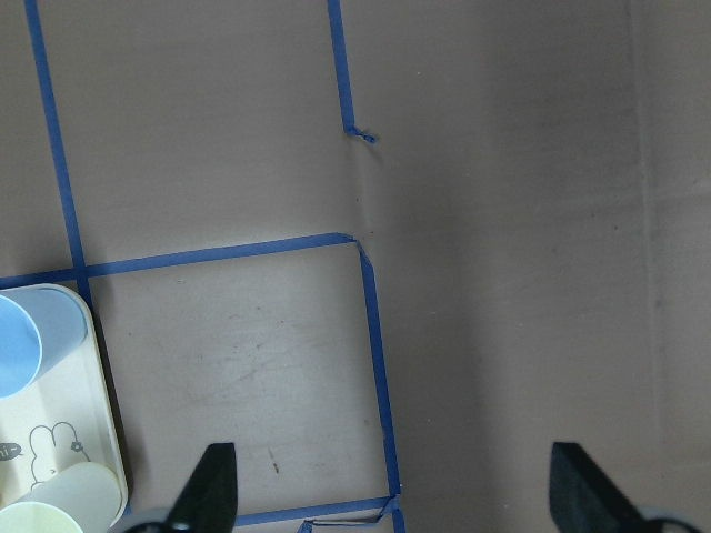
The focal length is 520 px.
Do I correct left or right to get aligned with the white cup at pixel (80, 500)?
Should be left.
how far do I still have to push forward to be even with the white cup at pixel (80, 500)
215 millimetres in the pointing direction.
